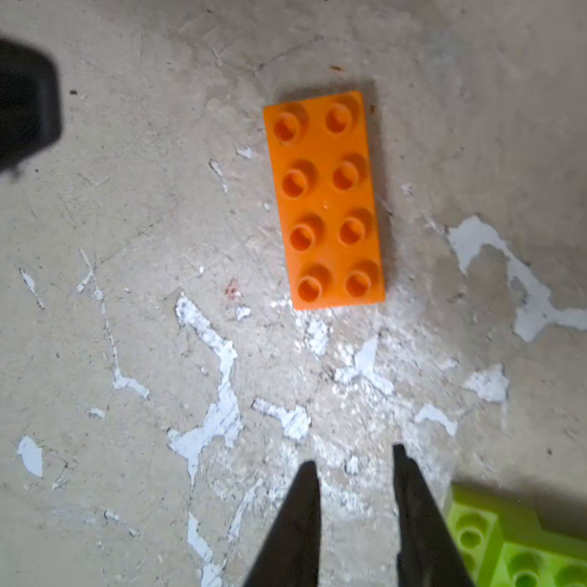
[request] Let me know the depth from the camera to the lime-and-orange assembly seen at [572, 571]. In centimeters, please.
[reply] 13.7 centimeters.
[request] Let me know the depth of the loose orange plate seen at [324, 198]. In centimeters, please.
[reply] 13.4 centimeters.
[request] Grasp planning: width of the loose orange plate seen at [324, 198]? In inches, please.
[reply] 1.2 inches.
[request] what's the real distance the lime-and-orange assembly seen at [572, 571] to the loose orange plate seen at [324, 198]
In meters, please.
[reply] 0.141 meters.
